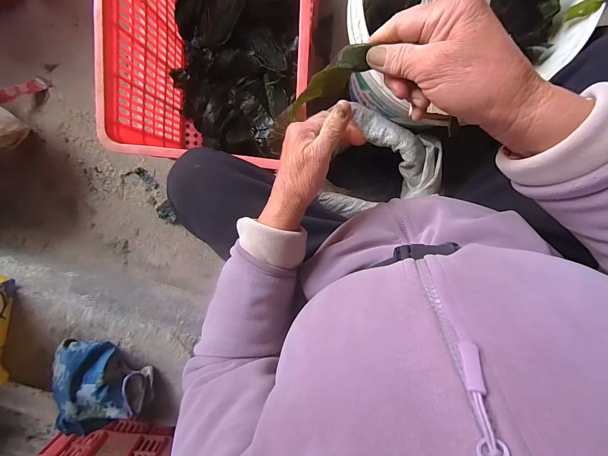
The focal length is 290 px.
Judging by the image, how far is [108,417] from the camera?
1.763 ft

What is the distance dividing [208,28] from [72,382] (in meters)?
0.78

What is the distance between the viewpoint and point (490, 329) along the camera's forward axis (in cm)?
15.6

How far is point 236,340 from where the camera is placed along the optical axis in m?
0.30

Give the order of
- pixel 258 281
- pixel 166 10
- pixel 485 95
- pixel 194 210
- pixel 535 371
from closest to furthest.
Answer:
pixel 535 371
pixel 485 95
pixel 258 281
pixel 194 210
pixel 166 10

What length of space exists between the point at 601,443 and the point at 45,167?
1.15m

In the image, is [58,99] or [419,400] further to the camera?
[58,99]

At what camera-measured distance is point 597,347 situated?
14.0 cm

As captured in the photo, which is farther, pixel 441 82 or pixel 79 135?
pixel 79 135

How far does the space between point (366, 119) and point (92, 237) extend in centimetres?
80.0

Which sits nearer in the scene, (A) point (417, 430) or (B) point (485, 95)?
(A) point (417, 430)

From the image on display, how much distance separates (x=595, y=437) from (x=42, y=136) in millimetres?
1147

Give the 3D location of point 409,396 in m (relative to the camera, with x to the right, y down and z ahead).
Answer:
(0.053, 0.085, 0.146)

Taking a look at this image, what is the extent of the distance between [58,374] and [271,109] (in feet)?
2.24

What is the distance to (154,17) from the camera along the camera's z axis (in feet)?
1.99

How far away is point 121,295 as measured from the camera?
2.223 ft

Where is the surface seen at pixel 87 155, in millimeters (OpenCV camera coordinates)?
(-609, -204, 803)

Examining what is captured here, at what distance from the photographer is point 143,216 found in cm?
81.1

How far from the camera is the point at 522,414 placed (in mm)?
125

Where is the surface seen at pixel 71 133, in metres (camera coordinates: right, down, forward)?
(-0.648, -0.263, 0.794)

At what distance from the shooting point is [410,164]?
0.59m

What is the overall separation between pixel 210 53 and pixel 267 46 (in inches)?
5.57

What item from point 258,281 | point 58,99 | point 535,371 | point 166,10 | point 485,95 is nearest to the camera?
point 535,371
